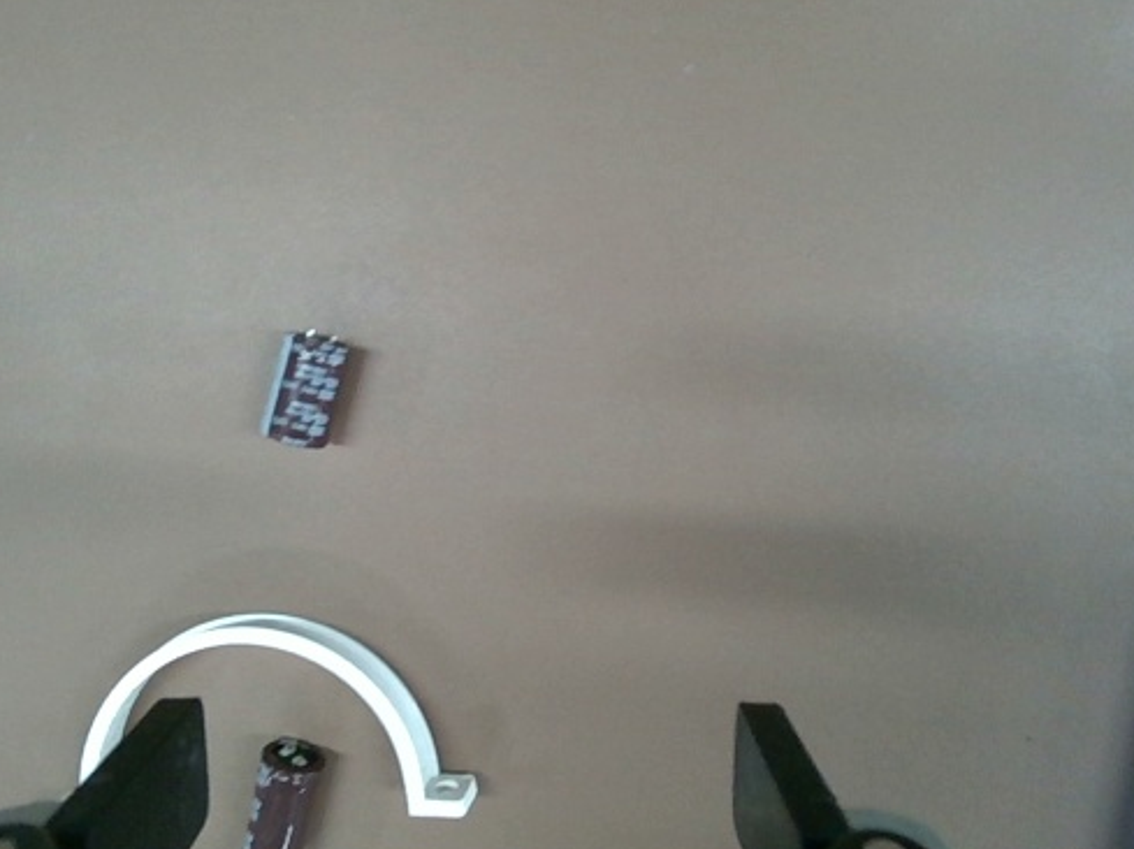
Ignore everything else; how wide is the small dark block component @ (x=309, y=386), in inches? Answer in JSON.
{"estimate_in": 1.1}
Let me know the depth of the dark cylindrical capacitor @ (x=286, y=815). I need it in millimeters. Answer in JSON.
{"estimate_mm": 401}
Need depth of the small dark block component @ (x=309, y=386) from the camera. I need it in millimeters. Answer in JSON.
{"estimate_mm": 385}
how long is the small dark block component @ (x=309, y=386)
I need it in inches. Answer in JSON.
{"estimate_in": 2.0}
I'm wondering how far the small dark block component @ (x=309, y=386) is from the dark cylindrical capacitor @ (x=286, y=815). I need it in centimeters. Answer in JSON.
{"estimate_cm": 19.3}
